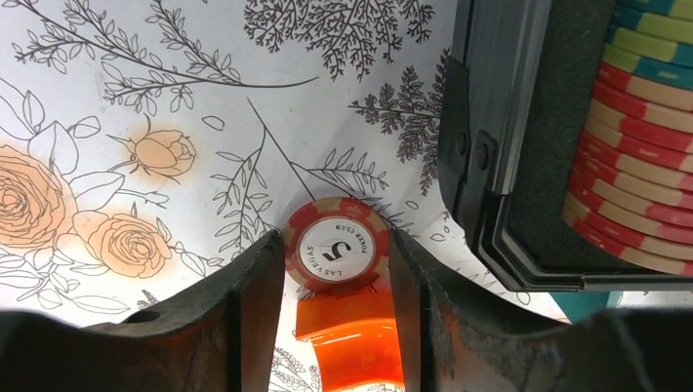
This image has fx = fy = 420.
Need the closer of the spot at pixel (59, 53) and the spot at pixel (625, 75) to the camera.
the spot at pixel (625, 75)
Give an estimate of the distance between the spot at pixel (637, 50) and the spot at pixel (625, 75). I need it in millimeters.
5 mm
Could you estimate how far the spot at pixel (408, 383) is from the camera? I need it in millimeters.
112 mm
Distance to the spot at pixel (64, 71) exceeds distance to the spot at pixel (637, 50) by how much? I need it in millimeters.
50 mm
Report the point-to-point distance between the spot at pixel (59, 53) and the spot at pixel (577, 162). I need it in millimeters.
140 mm
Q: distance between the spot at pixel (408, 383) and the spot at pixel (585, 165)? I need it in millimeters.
69 mm
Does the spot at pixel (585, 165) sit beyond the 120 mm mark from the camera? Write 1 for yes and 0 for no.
0
